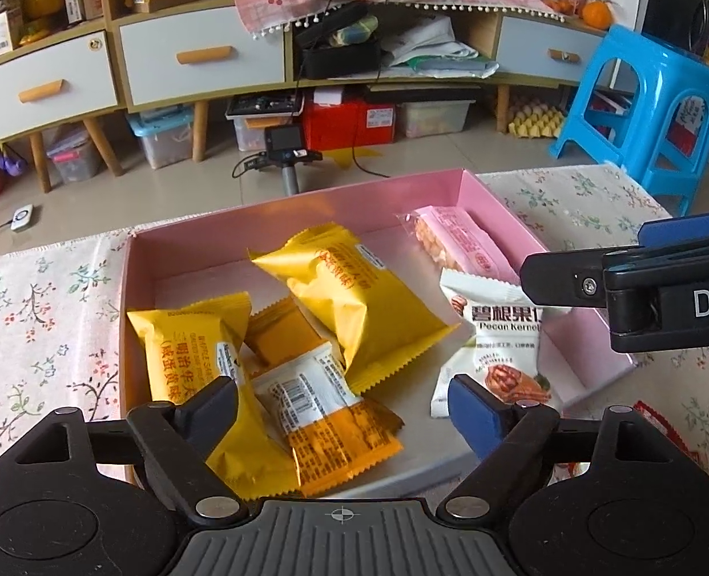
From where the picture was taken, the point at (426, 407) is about 9 inches away.
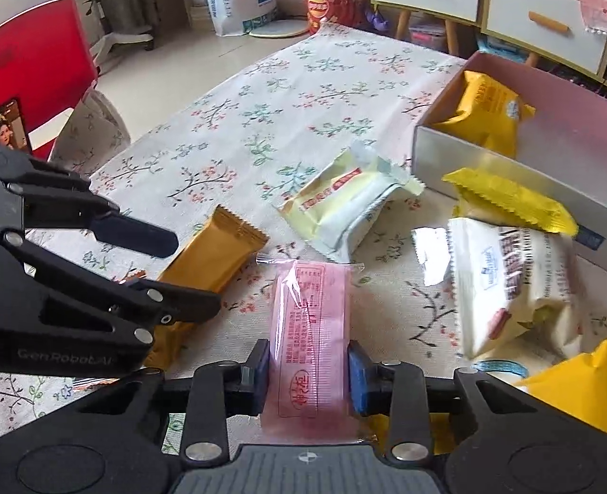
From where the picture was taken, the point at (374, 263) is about 8 inches away.
